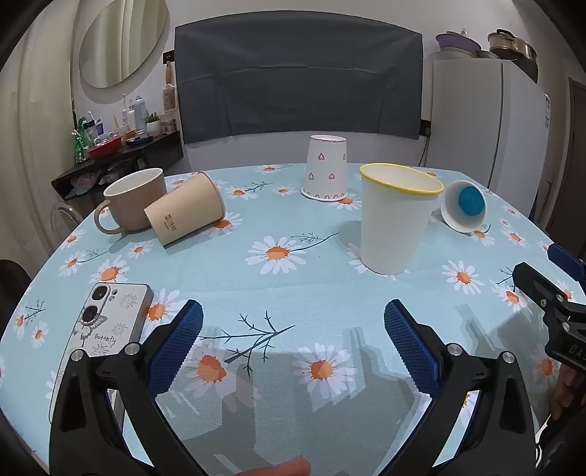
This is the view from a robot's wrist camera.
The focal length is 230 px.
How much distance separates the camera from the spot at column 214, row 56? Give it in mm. Roughly 675 mm
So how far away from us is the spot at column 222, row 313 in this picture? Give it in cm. Roughly 16.7 cm
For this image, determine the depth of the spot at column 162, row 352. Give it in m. Roughly 0.066 m
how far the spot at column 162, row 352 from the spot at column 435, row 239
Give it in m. Roughly 0.296 m
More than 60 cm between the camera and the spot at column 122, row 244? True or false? False
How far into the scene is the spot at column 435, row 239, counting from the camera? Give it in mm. Roughly 247 mm
